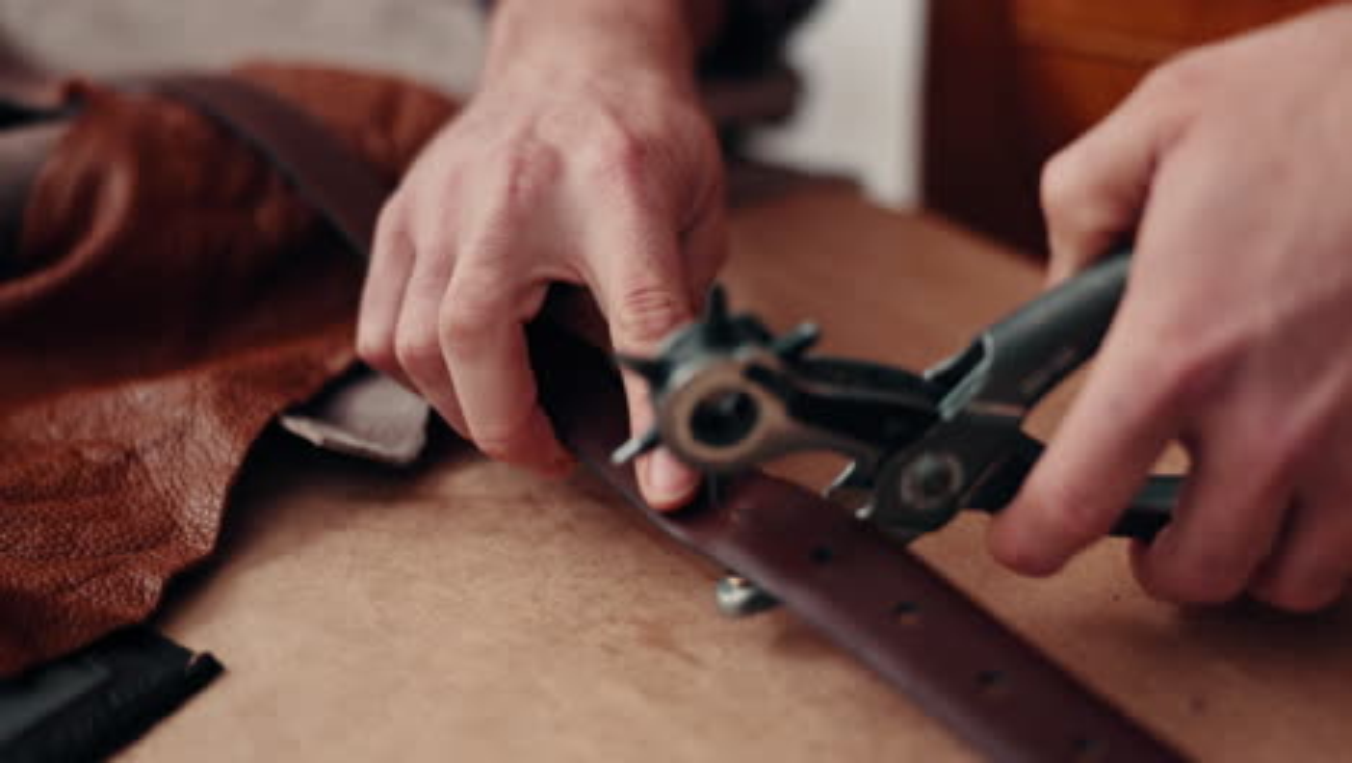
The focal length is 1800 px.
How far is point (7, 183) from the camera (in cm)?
60.6
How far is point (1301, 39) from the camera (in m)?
0.422
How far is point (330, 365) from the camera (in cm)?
58.5
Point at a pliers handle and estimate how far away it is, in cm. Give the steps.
Location: (1001, 408)
Edges: (902, 533), (1128, 252)
Apparent size = √((1128 - 902)² + (533 - 252)²) = 361 px
True size ≈ 9.0 cm
Depth = focal length × true size / apparent size = 1800 × 9.0 / 361 = 44.9 cm
